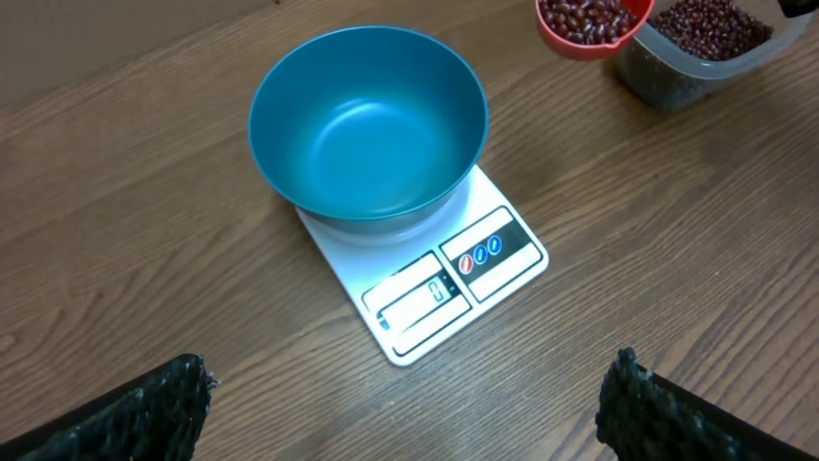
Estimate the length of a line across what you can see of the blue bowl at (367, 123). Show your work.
Actual size ≈ 16.7 cm
Opposite edges: (248, 122), (488, 122)
Size in the image = 488 − 248 = 240 px
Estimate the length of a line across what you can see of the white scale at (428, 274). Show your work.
Actual size ≈ 15.1 cm
Opposite edges: (347, 292), (498, 191)
Size in the image = √((498 − 347)² + (292 − 191)²) = 182 px
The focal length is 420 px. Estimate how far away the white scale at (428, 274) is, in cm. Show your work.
Depth = focal length × actual size ÷ size in the image = 420 × 15.1 ÷ 182 = 34.8 cm
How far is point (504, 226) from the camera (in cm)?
34.4
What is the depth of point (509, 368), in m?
0.32
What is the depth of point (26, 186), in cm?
39.2
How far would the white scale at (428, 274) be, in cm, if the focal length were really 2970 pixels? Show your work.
Depth = focal length × actual size ÷ size in the image = 2970 × 15.1 ÷ 182 = 246.4 cm
